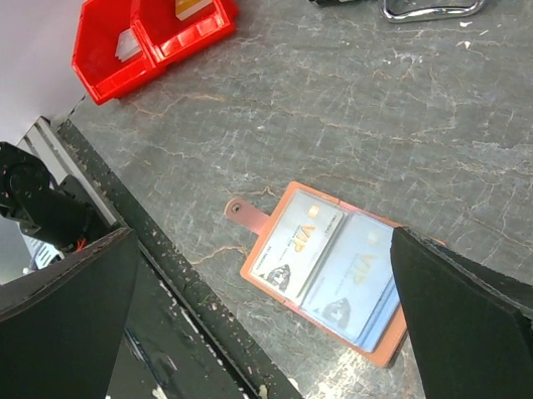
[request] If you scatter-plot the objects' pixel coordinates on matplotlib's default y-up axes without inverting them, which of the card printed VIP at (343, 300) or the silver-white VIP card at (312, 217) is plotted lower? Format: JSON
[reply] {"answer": "the silver-white VIP card"}
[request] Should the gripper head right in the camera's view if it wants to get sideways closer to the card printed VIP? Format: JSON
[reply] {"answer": "yes"}
